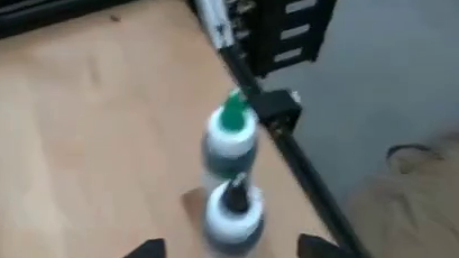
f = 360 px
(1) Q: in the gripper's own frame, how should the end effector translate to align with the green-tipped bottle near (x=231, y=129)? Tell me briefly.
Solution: Move the gripper 0.8 cm right and 1.6 cm up.
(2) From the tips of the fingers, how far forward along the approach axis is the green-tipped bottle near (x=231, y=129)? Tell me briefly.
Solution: 9.3 cm ahead.
